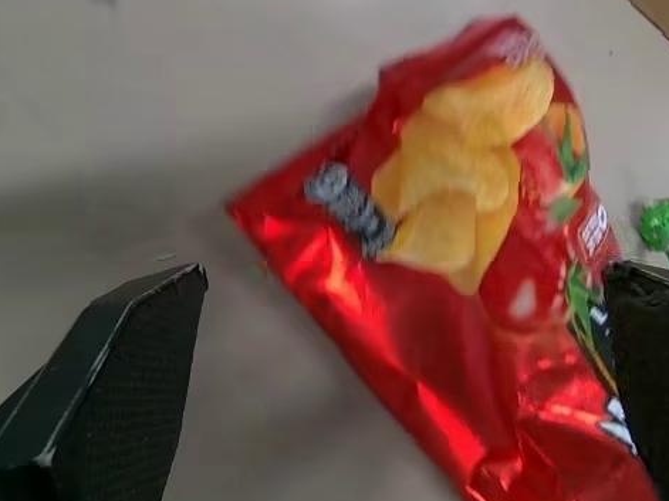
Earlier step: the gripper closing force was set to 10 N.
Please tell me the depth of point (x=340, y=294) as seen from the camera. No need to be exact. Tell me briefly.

12 cm.

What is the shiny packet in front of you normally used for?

It is used to hold chips and keep them fresh until they are eaten.

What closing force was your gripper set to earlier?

It was set to 10 N.

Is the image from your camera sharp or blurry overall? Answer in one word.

Blurry

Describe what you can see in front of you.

A shiny red packet with pictures of yellow chips and tomatoes lies on a plain greyish surface. Dark gripper fingers show at the left and right edges. A bit of something green is at the right edge, and a brown corner shows at the top right.

